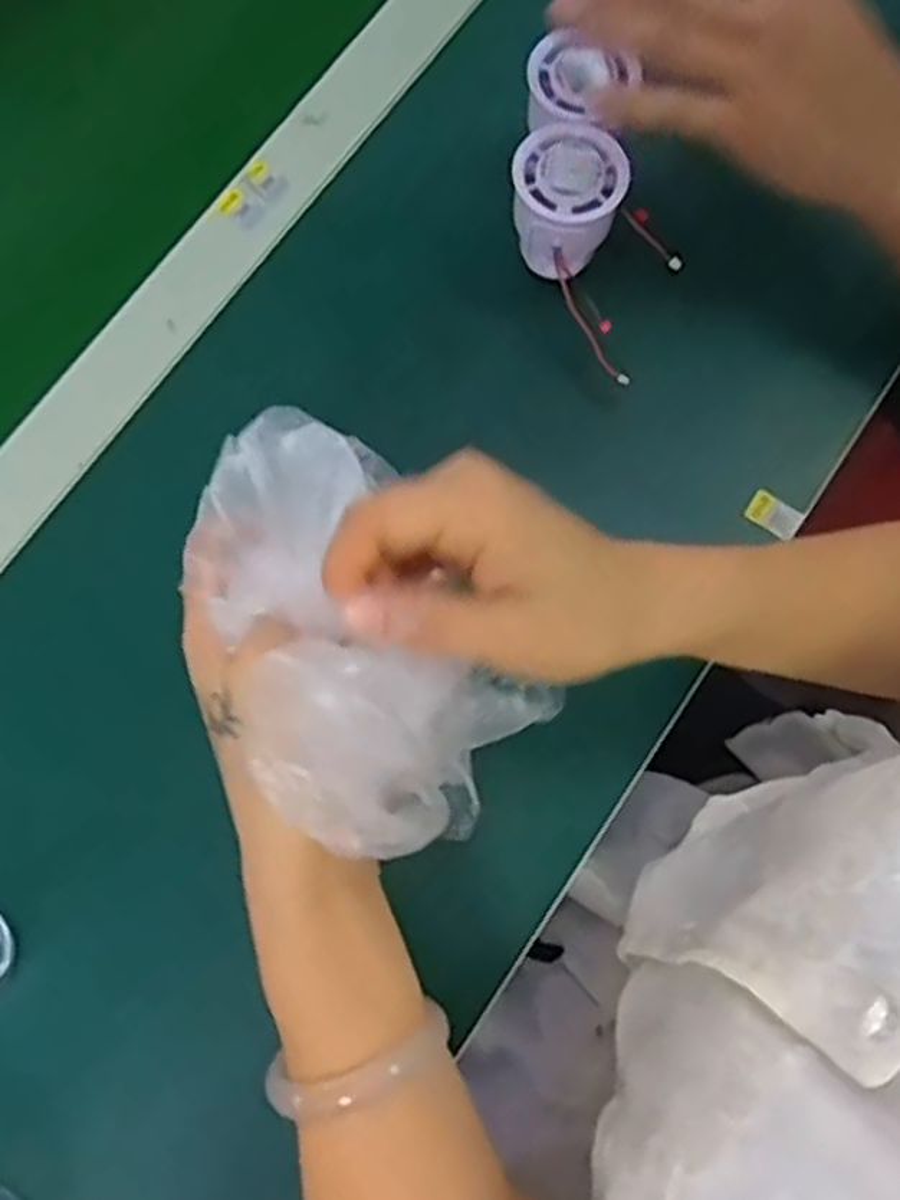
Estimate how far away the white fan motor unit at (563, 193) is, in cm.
45.4
